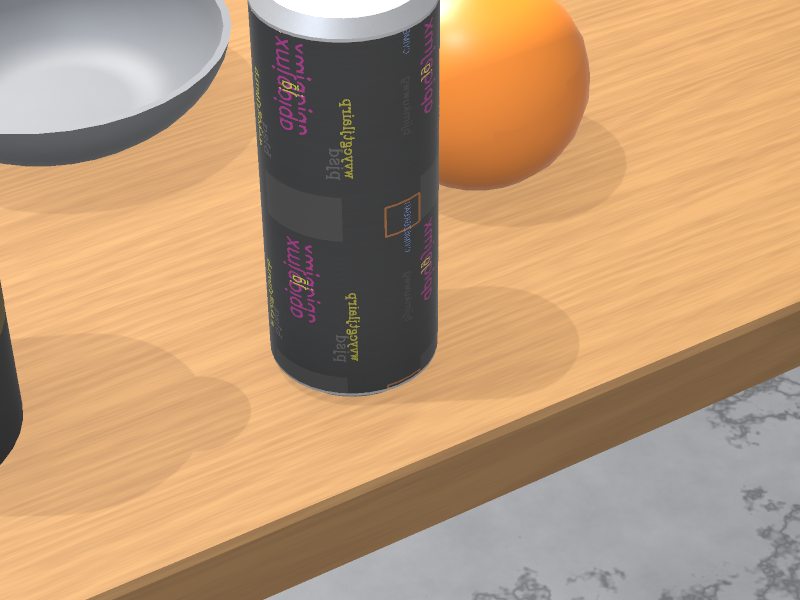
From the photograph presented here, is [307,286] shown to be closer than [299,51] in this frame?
No

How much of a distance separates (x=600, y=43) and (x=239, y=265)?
0.196m

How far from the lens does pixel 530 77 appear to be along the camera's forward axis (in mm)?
614

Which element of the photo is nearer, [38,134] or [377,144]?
[377,144]

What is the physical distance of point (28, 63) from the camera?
2.368ft

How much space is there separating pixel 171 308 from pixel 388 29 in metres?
0.156

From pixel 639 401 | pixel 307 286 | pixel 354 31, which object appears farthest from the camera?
pixel 639 401

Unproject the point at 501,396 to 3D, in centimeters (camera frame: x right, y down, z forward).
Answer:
(3.1, 3.0, 57.5)

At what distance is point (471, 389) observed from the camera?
0.577 meters

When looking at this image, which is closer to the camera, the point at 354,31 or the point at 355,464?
the point at 354,31

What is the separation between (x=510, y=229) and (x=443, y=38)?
0.072 m

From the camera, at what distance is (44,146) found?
633 mm

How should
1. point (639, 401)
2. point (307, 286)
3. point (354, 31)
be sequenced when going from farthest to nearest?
point (639, 401), point (307, 286), point (354, 31)

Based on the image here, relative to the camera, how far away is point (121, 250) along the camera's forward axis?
0.634 metres

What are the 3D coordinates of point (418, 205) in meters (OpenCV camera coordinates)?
(0.005, -0.027, 0.536)

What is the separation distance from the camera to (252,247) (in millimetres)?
635

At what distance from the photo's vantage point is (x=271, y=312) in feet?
1.871

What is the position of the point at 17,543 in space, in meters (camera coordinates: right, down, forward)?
(-0.109, 0.069, 0.527)

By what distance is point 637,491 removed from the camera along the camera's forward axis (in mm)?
1504

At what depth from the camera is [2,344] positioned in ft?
1.771

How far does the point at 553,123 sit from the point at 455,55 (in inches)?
1.64

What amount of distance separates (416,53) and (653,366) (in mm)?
142

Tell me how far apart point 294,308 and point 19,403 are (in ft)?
0.292
